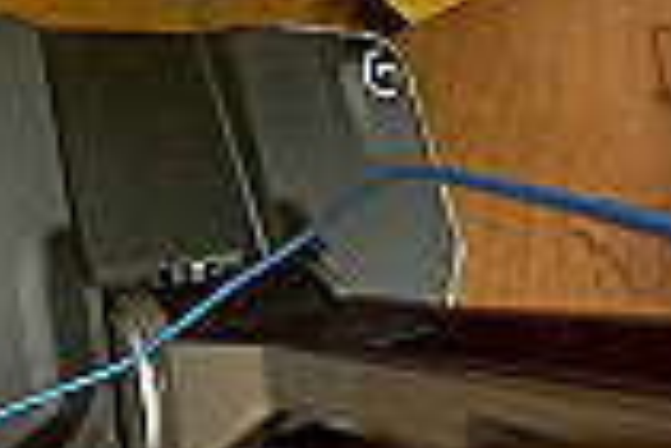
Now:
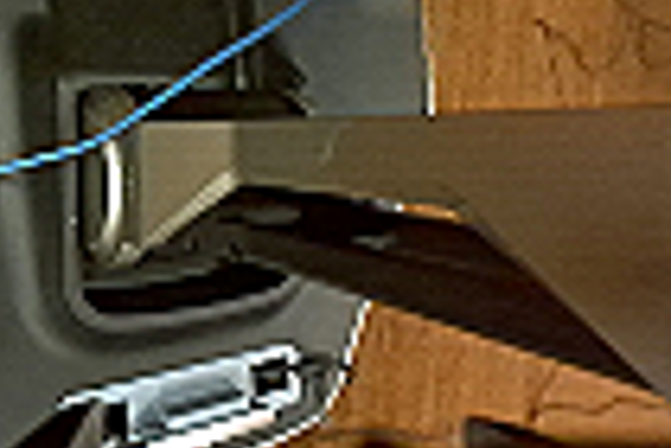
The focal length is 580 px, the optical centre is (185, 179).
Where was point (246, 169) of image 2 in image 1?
[280, 396]
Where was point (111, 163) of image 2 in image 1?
[147, 380]
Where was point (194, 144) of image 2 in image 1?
[228, 366]
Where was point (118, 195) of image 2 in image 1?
[157, 413]
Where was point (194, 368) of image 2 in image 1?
out of view
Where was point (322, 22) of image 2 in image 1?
[333, 179]
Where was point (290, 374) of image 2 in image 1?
out of view
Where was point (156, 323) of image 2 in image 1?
out of view
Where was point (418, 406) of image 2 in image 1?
out of view
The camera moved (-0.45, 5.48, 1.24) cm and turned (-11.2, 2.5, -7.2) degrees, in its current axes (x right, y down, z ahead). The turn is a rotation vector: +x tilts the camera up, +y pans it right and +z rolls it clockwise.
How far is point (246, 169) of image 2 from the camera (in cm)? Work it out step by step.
Match in image 1: (280, 396)
Lens distortion: small
With the camera's turn undone = (280, 396) rotated by (11.2, -2.5, 7.2) degrees = (230, 281)
Disparity in y = 281 - 169 = 112 px
Pixels from centre = 281 - 179 = 102 px
Depth = (focal length * move down - pixels from centre * move ahead) / disparity = (580 * 5.48 - 102 * 1.24) / 112 = (3178.4 - 126.48) / 112 = 3051.92 / 112 = 27.2 cm
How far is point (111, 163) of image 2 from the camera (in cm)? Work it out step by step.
Match in image 1: (147, 380)
Lens distortion: small
With the camera's turn undone = (147, 380) rotated by (11.2, -2.5, 7.2) degrees = (107, 253)
Disparity in y = 253 - 163 = 90 px
Pixels from centre = 253 - 179 = 74 px
Depth = (focal length * move down - pixels from centre * move ahead) / disparity = (580 * 5.48 - 74 * 1.24) / 90 = (3178.4 - 91.76) / 90 = 3086.64 / 90 = 34.3 cm
